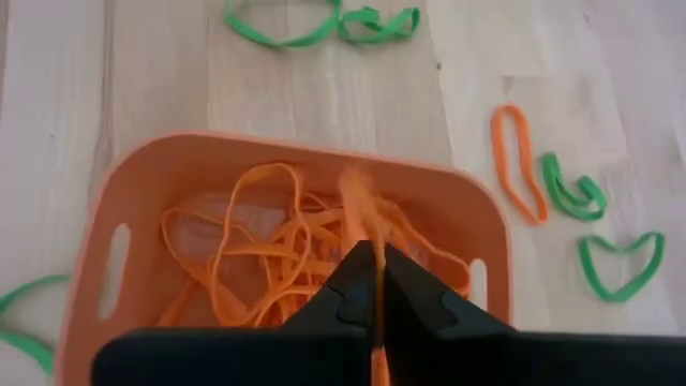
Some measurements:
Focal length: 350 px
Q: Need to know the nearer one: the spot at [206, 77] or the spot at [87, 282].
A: the spot at [87, 282]
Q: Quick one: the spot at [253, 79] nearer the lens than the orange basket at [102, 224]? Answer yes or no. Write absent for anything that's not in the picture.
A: no
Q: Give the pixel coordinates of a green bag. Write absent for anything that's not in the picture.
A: absent
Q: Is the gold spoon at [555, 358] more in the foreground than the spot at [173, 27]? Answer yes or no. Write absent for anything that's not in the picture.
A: absent
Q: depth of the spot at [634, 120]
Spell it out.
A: two hundred fifty-one millimetres
